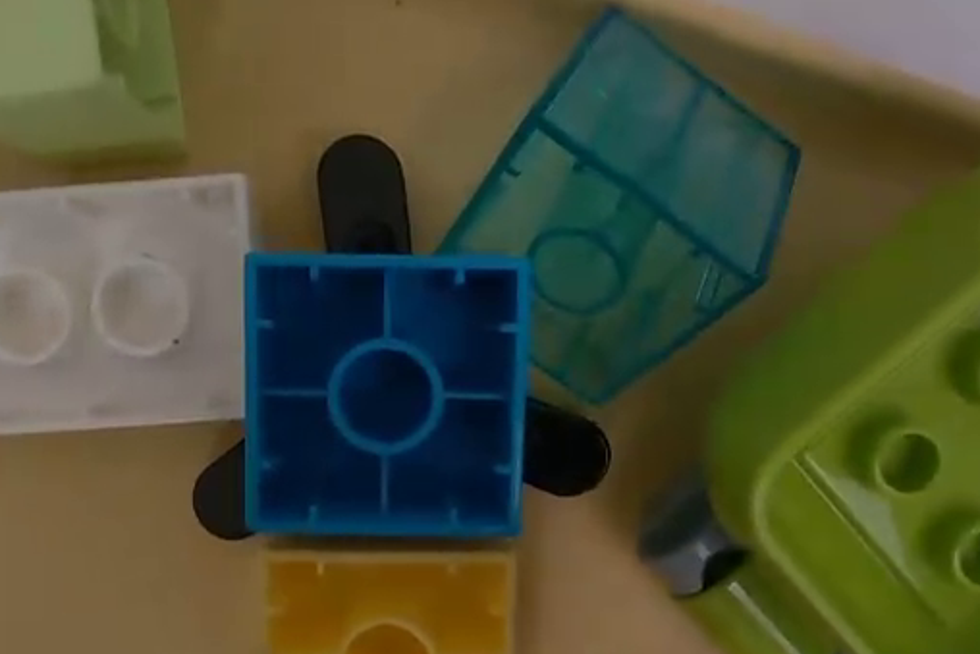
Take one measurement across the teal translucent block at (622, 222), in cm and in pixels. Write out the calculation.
Physical size ≈ 3.2 cm
Edges: (511, 136), (732, 308)
Size in the image = sqrt((732 - 511)^2 + (308 - 136)^2) = 280 px
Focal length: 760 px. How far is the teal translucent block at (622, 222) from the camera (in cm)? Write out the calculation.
Depth = focal length * physical size / size in the image = 760 * 3.2 / 280 = 8.7 cm
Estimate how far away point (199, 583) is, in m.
0.12
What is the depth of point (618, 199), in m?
0.09
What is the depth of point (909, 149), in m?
0.11
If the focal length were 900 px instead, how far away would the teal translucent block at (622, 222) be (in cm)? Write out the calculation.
Depth = focal length * physical size / size in the image = 900 * 3.2 / 280 = 10.3 cm
